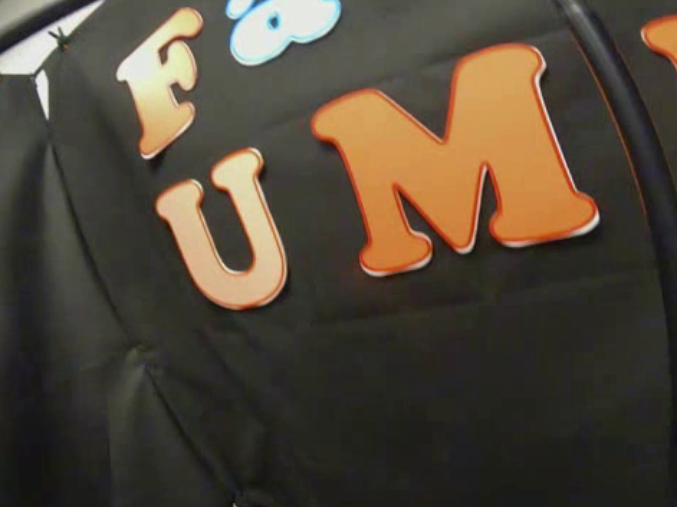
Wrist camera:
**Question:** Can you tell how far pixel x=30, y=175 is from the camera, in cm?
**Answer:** 107.6 cm

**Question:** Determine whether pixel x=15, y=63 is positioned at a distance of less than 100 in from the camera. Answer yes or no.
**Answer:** yes

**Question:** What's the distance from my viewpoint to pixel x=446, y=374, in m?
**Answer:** 0.711 m

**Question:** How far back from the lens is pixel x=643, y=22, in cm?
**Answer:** 47.6 cm

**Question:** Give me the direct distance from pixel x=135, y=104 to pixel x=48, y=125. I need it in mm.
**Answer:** 461 mm

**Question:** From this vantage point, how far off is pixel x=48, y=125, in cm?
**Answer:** 116.8 cm

